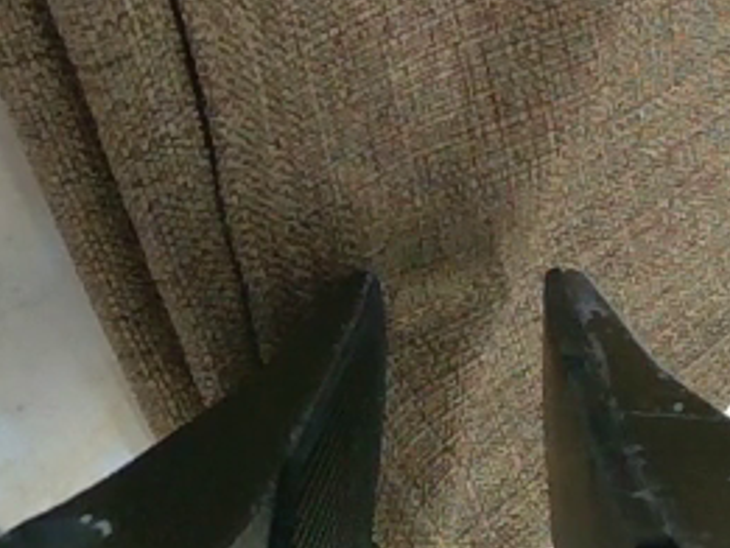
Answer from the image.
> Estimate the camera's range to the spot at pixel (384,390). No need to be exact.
Roughly 6 inches
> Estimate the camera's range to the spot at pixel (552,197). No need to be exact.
Roughly 6 inches
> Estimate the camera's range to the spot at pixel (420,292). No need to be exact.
Roughly 6 inches
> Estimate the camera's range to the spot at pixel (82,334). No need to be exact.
Roughly 6 inches
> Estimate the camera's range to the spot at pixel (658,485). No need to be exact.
Roughly 3 inches
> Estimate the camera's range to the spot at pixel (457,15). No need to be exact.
Roughly 6 inches
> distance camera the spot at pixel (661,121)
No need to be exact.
Roughly 6 inches
